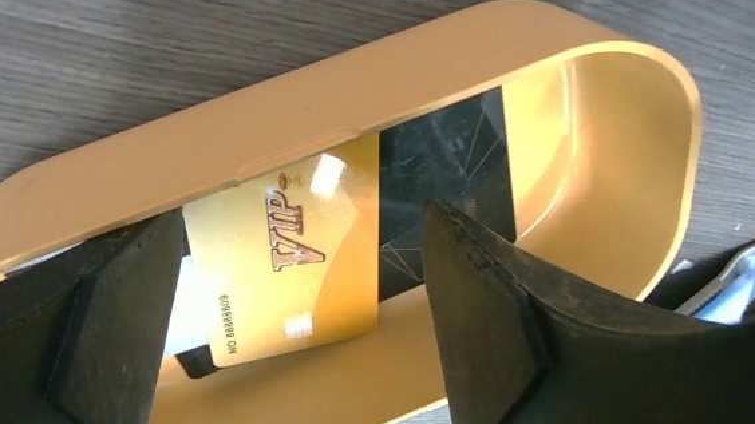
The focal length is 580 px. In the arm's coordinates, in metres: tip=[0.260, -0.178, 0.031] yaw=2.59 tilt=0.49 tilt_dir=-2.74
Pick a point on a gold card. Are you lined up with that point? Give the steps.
Gold card: pixel (283, 232)
Where the gripper would land: (291, 192)
Gap right in the image ≈ -0.002 m
Gap up in the image ≈ -0.013 m
Image right, in the arm's axes = (cos(yaw), sin(yaw)) = (cos(2.59), sin(2.59)) = (-0.852, 0.524)
Image up, in the arm's axes = (-sin(yaw), cos(yaw)) = (-0.524, -0.852)
Move = gap right × image right + gap up × image up = -0.002 × (-0.852, 0.524) + (-0.013) × (-0.524, -0.852) = (0.009, 0.010) m
Goal = tip + move = (0.260, -0.178) + (0.009, 0.010) = (0.269, -0.168) m
Distance to move = √(0.009² + 0.010²) = 0.013 m
Lined up (within 0.02 m)? 0.013 < 0.02, so yes
